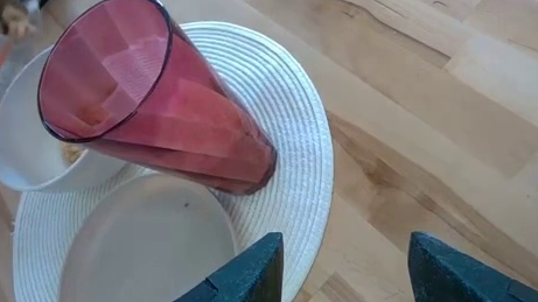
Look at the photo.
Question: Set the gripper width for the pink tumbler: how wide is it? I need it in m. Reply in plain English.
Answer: About 0.078 meters across.

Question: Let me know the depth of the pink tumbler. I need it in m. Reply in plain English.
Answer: Somewhere near 0.224 meters.

